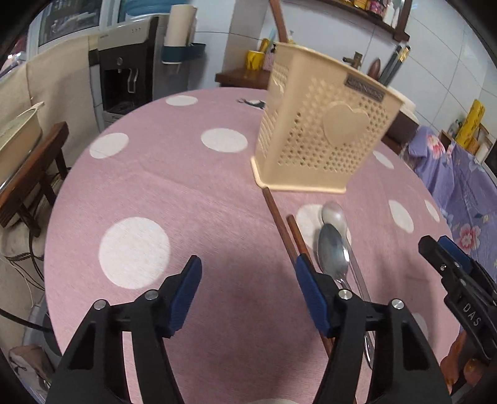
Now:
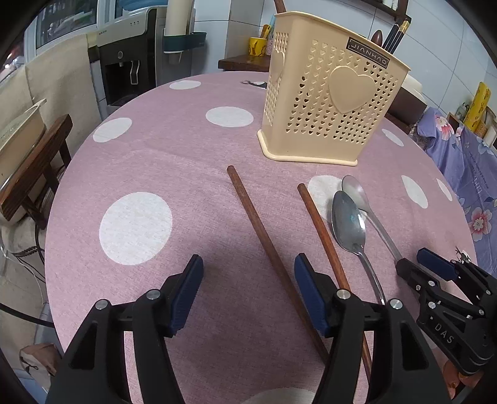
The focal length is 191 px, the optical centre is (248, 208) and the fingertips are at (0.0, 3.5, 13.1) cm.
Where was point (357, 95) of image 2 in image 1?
[349, 130]
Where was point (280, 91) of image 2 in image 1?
[276, 126]
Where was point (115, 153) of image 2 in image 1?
[111, 173]
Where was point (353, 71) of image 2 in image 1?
[348, 107]
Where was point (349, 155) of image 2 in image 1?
[338, 184]
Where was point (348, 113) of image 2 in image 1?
[340, 146]
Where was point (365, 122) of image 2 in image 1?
[356, 153]
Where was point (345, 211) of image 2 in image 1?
[330, 241]
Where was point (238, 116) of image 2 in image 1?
[233, 139]
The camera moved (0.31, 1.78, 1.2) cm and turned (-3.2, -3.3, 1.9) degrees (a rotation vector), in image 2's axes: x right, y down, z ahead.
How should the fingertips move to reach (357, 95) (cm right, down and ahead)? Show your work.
Match in image 1: (349, 130)
Lens distortion: too large to triangulate
Depth ≈ 13.8 cm
Right of the camera ≈ 10.4 cm
Down from the camera ≈ -10.8 cm
From the fingertips = (right, down, depth) - fingertips = (10.4, -10.8, 13.8) - (0.0, 3.5, 13.1) = (10.4, -14.3, 0.7) cm
Between the fingers? no
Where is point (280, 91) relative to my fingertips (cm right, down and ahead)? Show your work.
Match in image 1: (276, 126)
Lens distortion: too large to triangulate
Depth ≈ 14.4 cm
Right of the camera ≈ 2.8 cm
Down from the camera ≈ -10.3 cm
From the fingertips = (right, down, depth) - fingertips = (2.8, -10.3, 14.4) - (0.0, 3.5, 13.1) = (2.8, -13.8, 1.3) cm
Between the fingers? no
